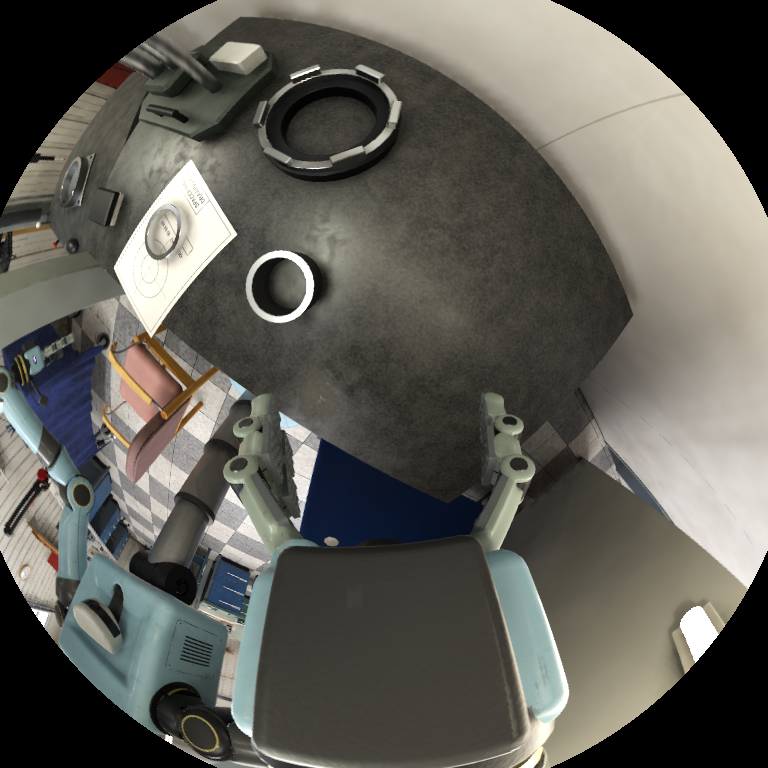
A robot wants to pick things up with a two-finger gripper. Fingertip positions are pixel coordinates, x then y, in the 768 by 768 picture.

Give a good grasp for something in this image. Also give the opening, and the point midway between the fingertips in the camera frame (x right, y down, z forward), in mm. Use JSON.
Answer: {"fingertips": [[349, 144], [361, 178]], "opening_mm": 60, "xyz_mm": [-38, -298, 243]}

